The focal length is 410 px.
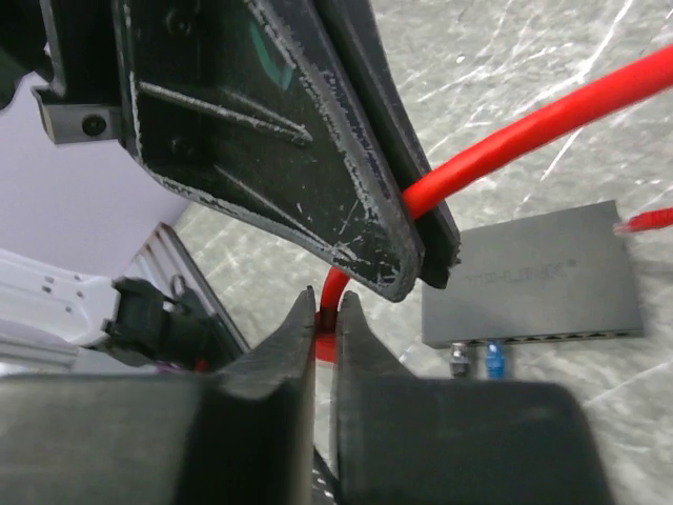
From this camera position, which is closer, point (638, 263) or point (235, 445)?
point (235, 445)

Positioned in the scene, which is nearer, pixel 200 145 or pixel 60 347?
pixel 200 145

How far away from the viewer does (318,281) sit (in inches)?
19.19

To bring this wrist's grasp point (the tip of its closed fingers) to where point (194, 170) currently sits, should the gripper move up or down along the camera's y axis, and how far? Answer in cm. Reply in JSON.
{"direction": "up", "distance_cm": 4.0}

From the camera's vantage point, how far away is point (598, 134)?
363mm

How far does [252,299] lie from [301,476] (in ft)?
1.577

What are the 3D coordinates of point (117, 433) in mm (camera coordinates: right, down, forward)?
(-17, 14, 32)

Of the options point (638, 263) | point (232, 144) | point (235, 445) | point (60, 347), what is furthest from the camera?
point (60, 347)

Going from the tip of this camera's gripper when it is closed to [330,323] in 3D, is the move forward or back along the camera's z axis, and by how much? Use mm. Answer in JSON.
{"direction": "back", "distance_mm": 26}

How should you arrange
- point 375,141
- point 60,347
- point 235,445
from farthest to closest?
point 60,347 > point 375,141 > point 235,445

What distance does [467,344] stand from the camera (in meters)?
0.346

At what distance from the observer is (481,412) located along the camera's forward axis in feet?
0.105

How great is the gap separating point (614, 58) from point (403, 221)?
421 millimetres

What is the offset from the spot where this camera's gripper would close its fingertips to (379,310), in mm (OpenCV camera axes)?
(41, 43, 274)

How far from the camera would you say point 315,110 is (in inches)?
3.24

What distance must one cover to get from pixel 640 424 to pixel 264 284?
1.339ft

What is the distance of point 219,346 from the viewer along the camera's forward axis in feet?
1.756

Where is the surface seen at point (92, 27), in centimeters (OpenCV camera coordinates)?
(-6.4, -5.6, 10.4)

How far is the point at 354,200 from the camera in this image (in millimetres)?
84

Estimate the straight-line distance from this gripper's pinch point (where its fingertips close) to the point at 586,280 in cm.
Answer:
23.7

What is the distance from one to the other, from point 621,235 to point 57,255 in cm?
78.1

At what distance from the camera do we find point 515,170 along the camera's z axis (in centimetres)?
39.5

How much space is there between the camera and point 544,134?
0.219ft

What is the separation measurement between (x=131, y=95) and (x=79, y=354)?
806mm

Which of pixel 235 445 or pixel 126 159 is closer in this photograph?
pixel 235 445

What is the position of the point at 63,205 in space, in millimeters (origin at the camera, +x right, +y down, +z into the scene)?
(-447, -71, 652)

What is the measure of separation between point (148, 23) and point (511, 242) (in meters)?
0.315
